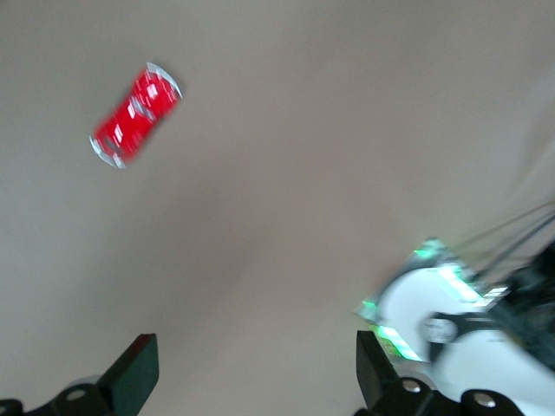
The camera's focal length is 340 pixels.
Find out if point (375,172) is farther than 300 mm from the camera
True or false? true
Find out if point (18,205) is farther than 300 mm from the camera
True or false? true
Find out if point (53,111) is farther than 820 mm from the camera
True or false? false
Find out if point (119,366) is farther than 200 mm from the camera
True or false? false
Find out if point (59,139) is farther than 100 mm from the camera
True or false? true
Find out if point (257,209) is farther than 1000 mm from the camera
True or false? false
